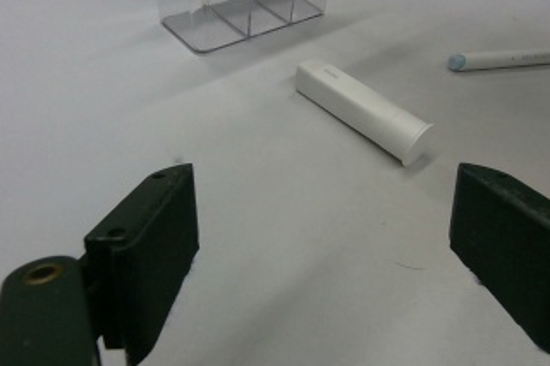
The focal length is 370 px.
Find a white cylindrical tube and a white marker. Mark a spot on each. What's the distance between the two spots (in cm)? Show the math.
White cylindrical tube: at (344, 97), depth ~ 21.6 cm
White marker: at (487, 61), depth ~ 28.4 cm
Difference in the image plane ~ 12.5 cm
Depth difference = 28.4 - 21.6 = 6.8 cm
Total distance = sqrt(difference in the image plane**2 + depth difference**2) = sqrt(12.5**2 + 6.8**2) = 14.2 cm
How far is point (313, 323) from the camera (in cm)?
14.6
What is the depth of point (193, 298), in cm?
14.8
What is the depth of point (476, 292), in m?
0.163
